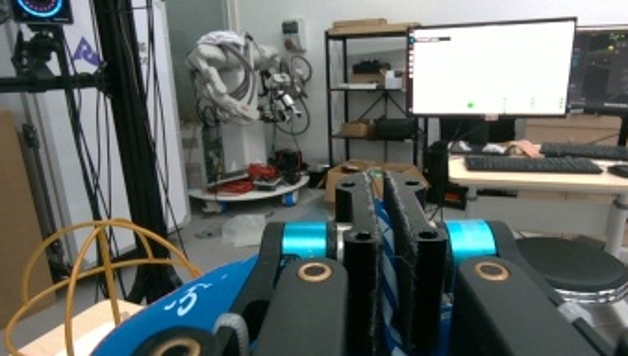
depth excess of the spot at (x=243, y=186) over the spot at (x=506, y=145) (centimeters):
142
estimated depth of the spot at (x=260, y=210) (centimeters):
300
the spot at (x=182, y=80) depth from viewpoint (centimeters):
327
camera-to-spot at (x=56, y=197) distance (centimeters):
186
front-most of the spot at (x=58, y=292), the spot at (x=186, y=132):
spot at (x=58, y=292)
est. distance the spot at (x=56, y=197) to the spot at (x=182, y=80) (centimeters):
166
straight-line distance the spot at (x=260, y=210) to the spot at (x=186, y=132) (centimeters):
81
